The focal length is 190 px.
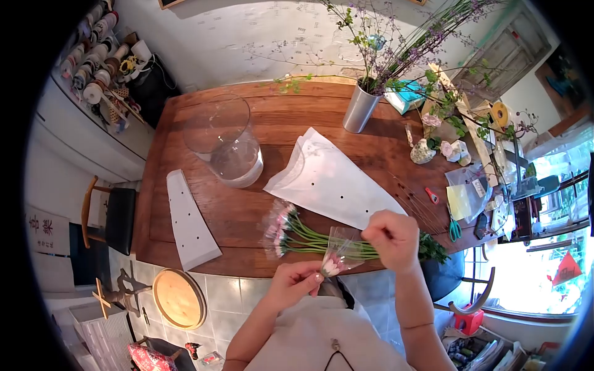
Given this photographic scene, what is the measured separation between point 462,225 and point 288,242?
31.30 inches

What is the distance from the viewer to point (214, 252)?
0.593 meters

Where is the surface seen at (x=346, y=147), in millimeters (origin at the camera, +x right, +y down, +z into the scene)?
(133, -194, 754)

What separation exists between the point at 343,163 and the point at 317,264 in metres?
0.400

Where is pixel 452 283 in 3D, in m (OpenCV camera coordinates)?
(0.937, 0.601, 0.928)

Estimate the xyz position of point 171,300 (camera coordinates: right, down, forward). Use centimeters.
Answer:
(-129.4, 95.7, 115.8)

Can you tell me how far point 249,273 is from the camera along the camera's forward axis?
0.624m

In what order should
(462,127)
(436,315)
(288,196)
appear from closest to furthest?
(462,127) → (288,196) → (436,315)

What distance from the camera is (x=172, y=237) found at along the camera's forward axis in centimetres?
58.7

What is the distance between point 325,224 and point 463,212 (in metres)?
0.655

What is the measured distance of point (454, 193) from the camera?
720 millimetres

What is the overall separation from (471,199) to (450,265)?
0.529 metres

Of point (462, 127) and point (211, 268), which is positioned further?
point (211, 268)

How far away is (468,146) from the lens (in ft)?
2.239

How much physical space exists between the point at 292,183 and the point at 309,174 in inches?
2.43

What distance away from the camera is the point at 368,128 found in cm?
83.6

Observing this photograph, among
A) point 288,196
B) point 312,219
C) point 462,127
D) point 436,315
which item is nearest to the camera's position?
point 462,127

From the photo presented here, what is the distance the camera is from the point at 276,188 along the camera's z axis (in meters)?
0.610

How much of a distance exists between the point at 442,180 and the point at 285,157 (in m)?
0.709

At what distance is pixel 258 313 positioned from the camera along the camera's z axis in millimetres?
276

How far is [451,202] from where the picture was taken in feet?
2.344
